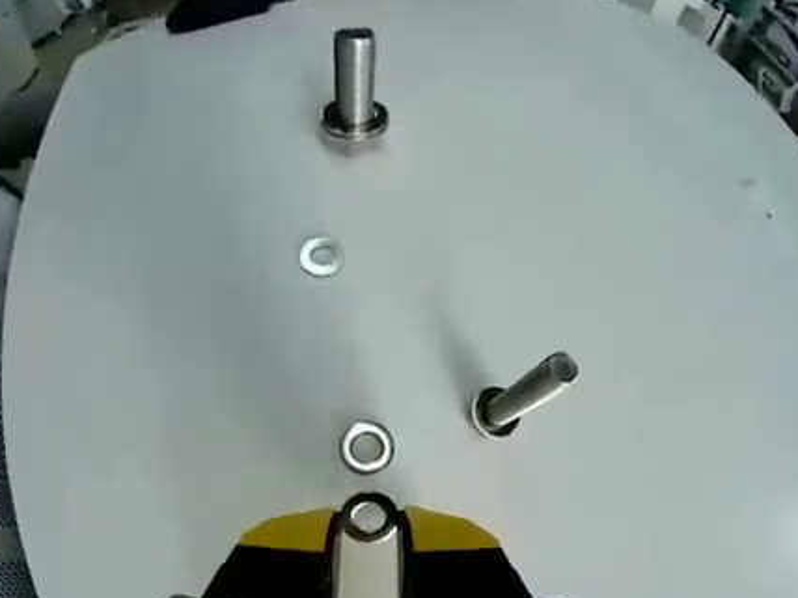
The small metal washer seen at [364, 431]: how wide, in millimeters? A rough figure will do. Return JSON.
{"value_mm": 19}

